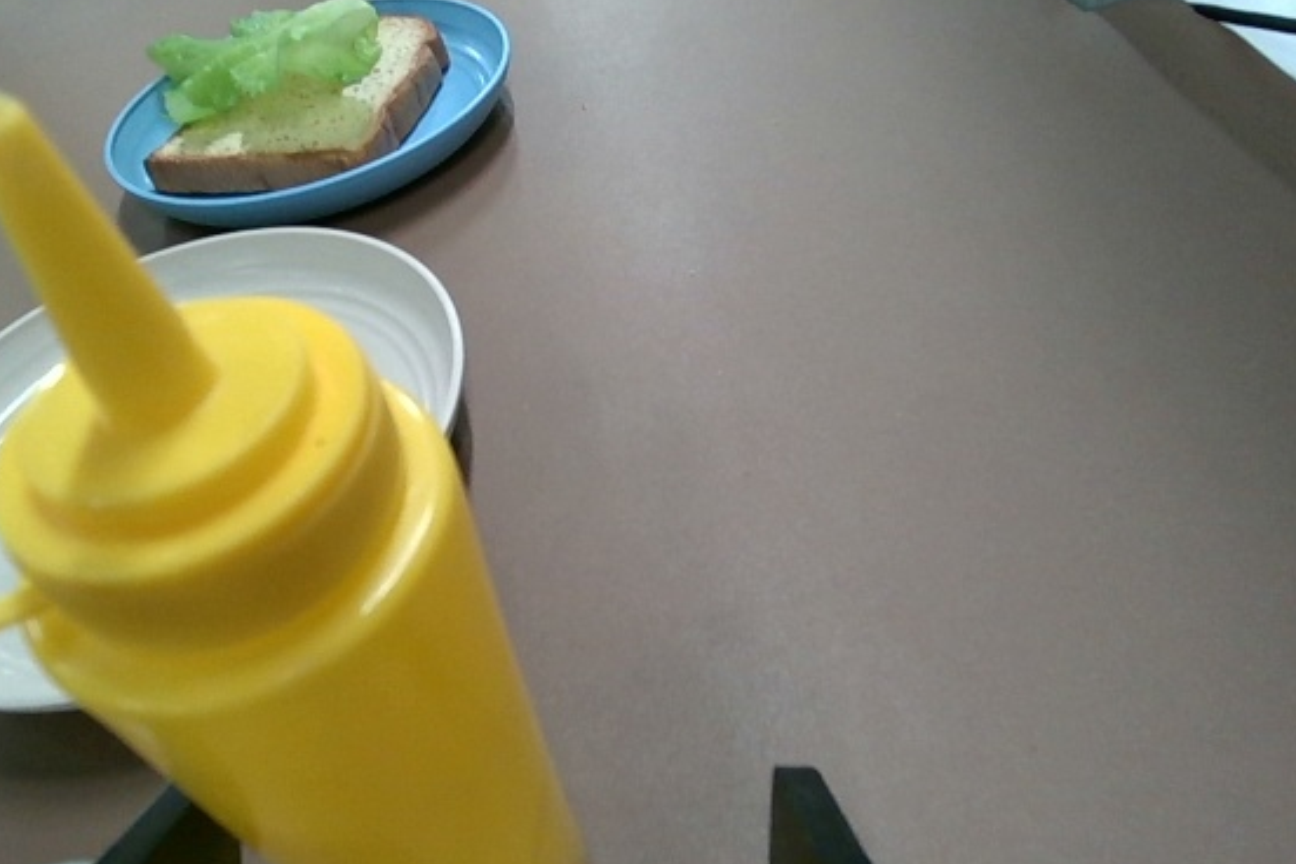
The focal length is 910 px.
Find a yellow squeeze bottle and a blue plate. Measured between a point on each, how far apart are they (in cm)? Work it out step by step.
Yellow squeeze bottle: pixel (235, 522), depth: about 7.7 cm
Blue plate: pixel (477, 38), depth: about 46.4 cm
Offset in the image plane: about 22.0 cm
Depth offset = 46.4 - 7.7 = 38.7 cm
Total distance = sqrt(offset in the image plane^2 + depth offset^2) = sqrt(22.0^2 + 38.7^2) = 44.5 cm
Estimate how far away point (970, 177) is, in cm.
34.5
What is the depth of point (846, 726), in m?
0.21
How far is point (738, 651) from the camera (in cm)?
22.6
